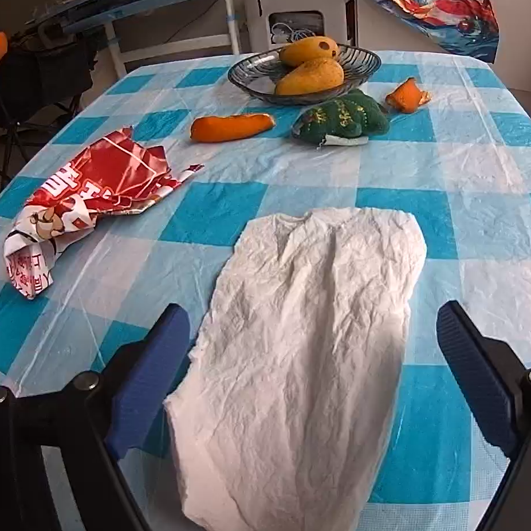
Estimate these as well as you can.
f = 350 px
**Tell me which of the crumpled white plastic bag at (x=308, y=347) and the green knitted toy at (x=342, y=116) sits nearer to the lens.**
The crumpled white plastic bag is closest.

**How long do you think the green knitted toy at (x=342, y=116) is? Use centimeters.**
I'd guess 6.7 centimeters.

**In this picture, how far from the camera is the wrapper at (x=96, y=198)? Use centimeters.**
Around 18.5 centimeters.

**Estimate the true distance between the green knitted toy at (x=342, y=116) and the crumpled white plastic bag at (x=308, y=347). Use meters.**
About 0.160 meters apart.

